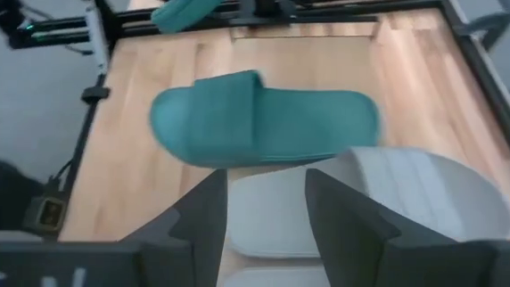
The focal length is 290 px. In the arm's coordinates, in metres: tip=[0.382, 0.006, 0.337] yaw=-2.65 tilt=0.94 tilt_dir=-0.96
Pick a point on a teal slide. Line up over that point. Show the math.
Teal slide: at (230, 123)
Where the gripper would land: (285, 254)
Offset right in the image ≈ -0.045 m
Offset up in the image ≈ 0.118 m
Image right, in the arm's axes = (cos(yaw), sin(yaw)) = (cos(-2.65), sin(-2.65)) = (-0.882, -0.472)
Image up, in the arm's axes = (-sin(yaw), cos(yaw)) = (0.472, -0.882)
Move = offset right × image right + offset up × image up = -0.045 × (-0.882, -0.472) + 0.118 × (0.472, -0.882) = (0.095, -0.083) m
Target = tip + move = (0.382, 0.006) + (0.095, -0.083) = (0.477, -0.077) m
Distance to move = √(0.095² + (-0.083)²) = 0.126 m
Lined up before the move (within 0.02 m)? 0.126 ≥ 0.02, so no
